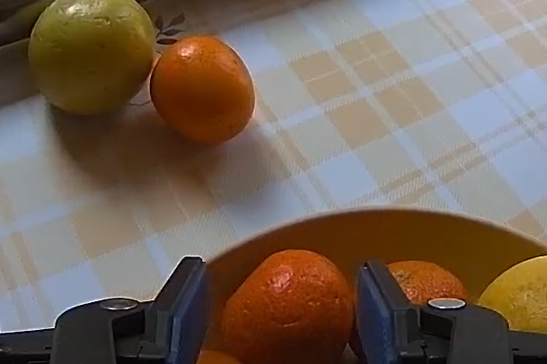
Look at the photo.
The range from the camera to the green-yellow fruit near (x=94, y=41) is 22.1 centimeters.
From the lens, the small orange near (x=204, y=98) is about 22.4 centimeters away.
From the image, the width of the small orange near (x=204, y=98) is estimated at 3.3 centimeters.
The small orange near (x=204, y=98) and the green-yellow fruit near (x=94, y=41) sit about 4.2 centimeters from each other.
